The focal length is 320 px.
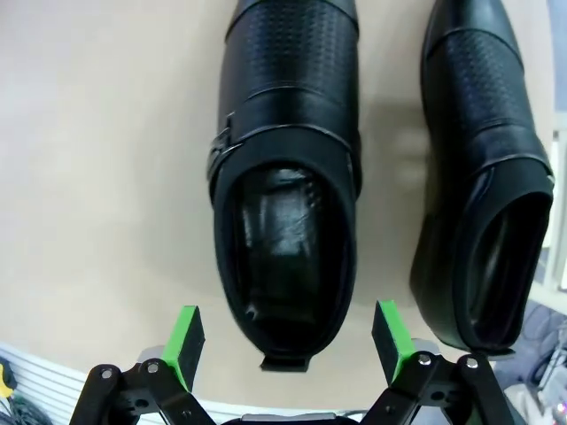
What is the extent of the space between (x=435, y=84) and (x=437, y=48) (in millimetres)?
26

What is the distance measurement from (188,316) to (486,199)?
14.7 centimetres

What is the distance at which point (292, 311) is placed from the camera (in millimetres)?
162

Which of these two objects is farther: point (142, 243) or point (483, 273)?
point (142, 243)

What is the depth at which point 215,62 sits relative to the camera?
0.207 meters

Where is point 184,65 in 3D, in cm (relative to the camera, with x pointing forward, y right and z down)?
(20.8, -7.1, -11.1)

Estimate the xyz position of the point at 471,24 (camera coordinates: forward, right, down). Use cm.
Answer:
(15.7, 12.3, -12.7)

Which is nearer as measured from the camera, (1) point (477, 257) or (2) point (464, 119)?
(2) point (464, 119)

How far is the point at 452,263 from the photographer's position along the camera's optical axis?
0.515ft

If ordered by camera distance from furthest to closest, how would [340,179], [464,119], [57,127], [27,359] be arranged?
[27,359] → [57,127] → [464,119] → [340,179]

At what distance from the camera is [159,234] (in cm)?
24.0

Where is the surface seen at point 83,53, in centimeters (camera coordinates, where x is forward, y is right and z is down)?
(20.3, -16.4, -13.6)

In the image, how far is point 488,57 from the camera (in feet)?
0.502

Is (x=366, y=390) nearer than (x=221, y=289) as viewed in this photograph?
No

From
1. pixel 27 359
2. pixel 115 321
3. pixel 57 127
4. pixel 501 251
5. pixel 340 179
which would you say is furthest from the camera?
pixel 27 359

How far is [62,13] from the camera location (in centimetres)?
19.2

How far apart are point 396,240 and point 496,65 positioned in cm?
14.7

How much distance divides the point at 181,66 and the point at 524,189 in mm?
229

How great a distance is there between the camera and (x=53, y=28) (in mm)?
196

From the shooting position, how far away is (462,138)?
0.521 feet

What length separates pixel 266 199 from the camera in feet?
0.480

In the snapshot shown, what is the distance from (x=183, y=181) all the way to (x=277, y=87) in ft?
0.385

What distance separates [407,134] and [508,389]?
172.7 cm
